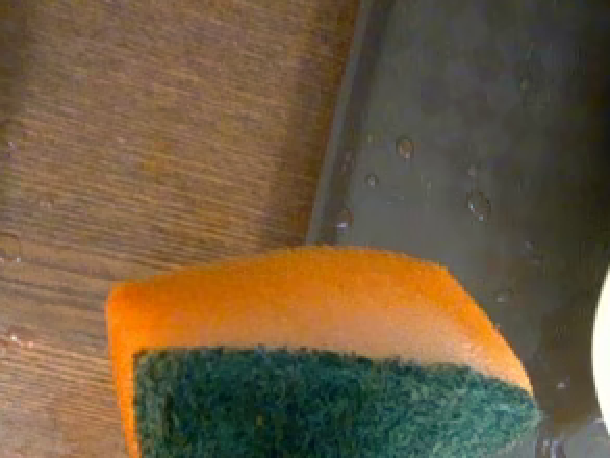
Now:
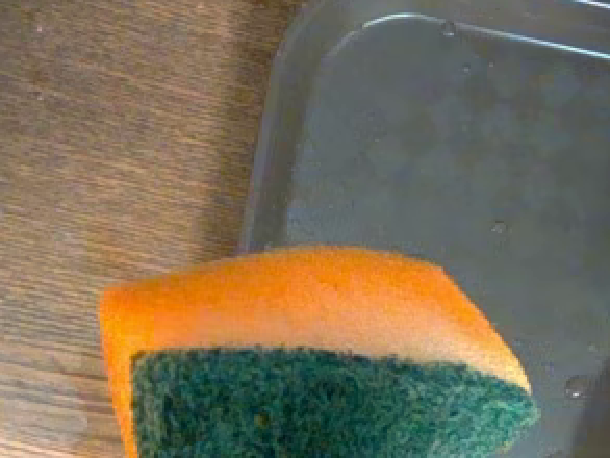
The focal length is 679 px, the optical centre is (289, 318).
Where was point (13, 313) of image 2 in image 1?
[62, 218]
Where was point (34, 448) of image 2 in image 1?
[79, 356]
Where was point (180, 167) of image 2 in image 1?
[236, 79]
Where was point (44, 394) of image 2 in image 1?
[91, 301]
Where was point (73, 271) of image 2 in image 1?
[126, 178]
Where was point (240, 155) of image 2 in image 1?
[295, 70]
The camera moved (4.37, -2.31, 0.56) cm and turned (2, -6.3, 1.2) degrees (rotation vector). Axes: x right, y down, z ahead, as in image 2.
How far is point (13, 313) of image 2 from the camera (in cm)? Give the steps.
Same point in image 1: (62, 218)
Lens distortion: small
With the camera's turn undone = (62, 218) rotated by (-2, 6.3, -1.2) degrees = (141, 249)
Disparity in x = 141 − 13 = 128 px
Pixels from centre = 141 − 289 = -148 px
Depth = (focal length × move right − pixels from centre × move ahead) ÷ disparity = (679 × 4.37 − (-148) × 0.56) ÷ 128 = (2967.23 − (-82.88)) ÷ 128 = 3050.11 ÷ 128 = 23.8 cm
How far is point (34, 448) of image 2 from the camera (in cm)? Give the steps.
Same point in image 1: (79, 356)
Lens distortion: small
With the camera's turn undone = (79, 356) rotated by (-2, 6.3, -1.2) degrees = (159, 382)
Disparity in x = 159 − 34 = 125 px
Pixels from centre = 159 − 289 = -130 px
Depth = (focal length × move right − pixels from centre × move ahead) ÷ disparity = (679 × 4.37 − (-130) × 0.56) ÷ 125 = (2967.23 − (-72.8)) ÷ 125 = 3040.03 ÷ 125 = 24.3 cm
